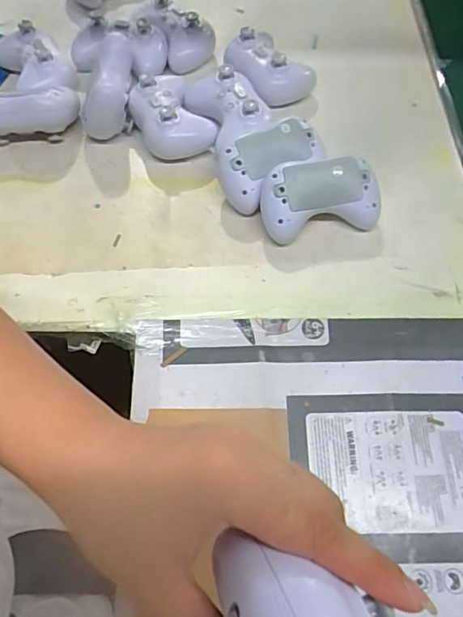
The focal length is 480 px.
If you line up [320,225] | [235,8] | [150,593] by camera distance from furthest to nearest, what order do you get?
1. [235,8]
2. [320,225]
3. [150,593]

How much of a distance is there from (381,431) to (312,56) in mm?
488

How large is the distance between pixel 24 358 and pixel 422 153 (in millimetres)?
495

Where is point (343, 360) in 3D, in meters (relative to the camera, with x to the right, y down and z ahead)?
(0.096, 0.045, 0.415)

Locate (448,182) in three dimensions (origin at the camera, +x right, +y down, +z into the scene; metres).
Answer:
(0.234, -0.136, 0.520)

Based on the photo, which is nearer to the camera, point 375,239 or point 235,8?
point 375,239

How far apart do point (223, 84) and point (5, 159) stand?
0.25 metres

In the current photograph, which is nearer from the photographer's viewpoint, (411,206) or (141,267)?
(141,267)

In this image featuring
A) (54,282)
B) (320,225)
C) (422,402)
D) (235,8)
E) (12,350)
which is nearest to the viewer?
(12,350)

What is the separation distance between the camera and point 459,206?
1.637 feet

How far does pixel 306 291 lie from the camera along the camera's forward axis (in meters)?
0.44

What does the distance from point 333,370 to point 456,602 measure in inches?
7.24

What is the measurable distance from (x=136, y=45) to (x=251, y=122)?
185 millimetres

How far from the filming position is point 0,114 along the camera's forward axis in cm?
49.5

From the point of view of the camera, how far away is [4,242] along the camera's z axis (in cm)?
46.1

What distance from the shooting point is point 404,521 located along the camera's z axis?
0.36 m

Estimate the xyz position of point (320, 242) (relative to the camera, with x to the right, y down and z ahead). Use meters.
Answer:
(0.087, -0.065, 0.476)

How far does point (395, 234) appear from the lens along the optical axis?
0.48m

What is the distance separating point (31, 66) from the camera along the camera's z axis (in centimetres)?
54.8

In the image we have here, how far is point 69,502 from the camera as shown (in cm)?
17.9

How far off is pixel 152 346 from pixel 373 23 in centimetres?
55.1

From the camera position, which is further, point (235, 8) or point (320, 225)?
point (235, 8)

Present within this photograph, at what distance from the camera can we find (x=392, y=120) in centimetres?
58.3
